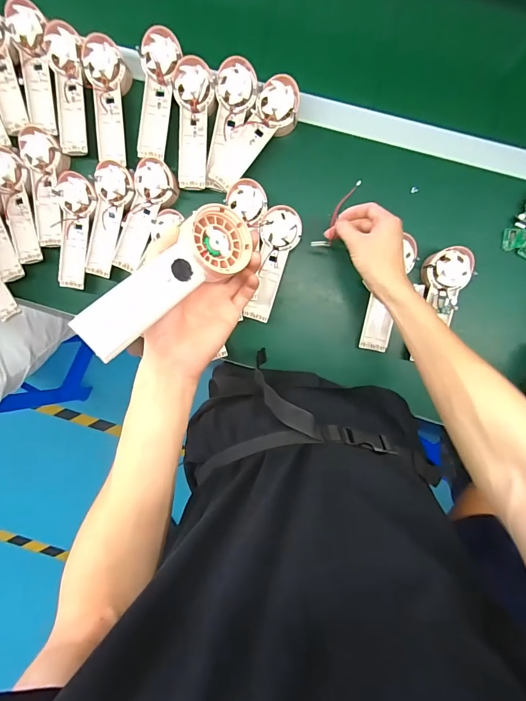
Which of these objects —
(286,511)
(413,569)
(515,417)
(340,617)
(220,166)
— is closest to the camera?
(340,617)

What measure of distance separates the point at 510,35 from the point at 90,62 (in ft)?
3.075

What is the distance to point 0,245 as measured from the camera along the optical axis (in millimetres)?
633

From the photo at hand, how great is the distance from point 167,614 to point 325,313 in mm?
484

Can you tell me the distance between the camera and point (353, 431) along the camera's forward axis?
1.348 feet

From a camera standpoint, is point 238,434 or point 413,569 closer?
point 413,569

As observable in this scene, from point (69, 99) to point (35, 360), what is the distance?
58.2 cm

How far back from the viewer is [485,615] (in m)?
0.227

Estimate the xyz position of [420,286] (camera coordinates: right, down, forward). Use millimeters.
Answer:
(248, -100, 596)

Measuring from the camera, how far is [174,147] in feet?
1.941

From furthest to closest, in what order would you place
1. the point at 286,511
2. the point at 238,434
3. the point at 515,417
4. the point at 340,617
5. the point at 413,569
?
the point at 238,434, the point at 515,417, the point at 286,511, the point at 413,569, the point at 340,617

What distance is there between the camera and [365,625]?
0.197m

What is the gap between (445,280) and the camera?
55.6 cm

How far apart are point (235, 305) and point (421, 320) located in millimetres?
201

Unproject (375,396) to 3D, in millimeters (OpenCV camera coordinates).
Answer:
(135, 55, 453)

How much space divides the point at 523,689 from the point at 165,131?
2.322 ft

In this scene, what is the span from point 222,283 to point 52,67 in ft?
1.696

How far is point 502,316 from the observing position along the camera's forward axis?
2.031 ft

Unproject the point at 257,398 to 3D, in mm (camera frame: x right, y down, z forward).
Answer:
(-7, 60, 473)

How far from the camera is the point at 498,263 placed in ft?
1.979

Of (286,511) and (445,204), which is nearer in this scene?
(286,511)

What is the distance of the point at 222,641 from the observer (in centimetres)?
19.8

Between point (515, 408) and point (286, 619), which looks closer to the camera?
point (286, 619)
